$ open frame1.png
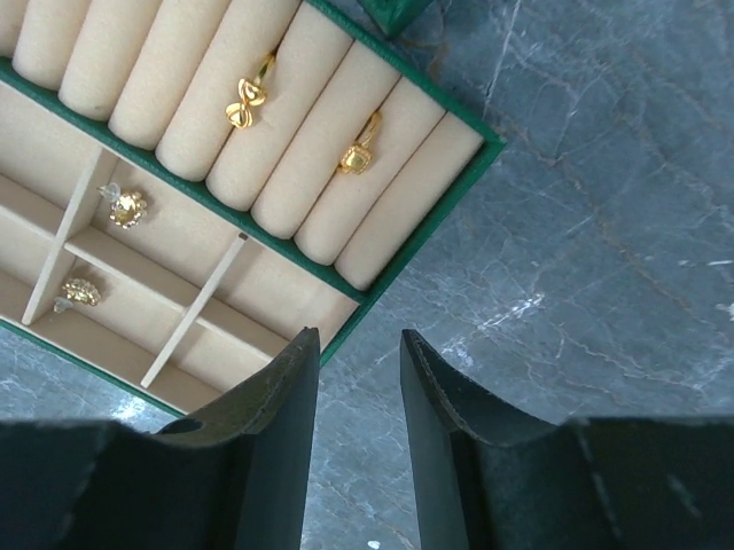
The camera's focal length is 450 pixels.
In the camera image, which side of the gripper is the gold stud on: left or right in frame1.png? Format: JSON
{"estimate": "left"}
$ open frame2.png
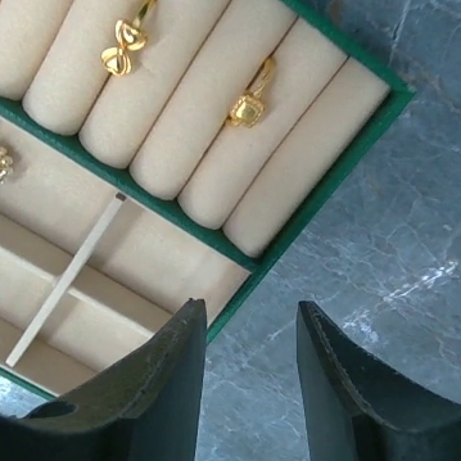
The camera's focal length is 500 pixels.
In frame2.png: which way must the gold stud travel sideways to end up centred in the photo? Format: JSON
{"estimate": "right"}
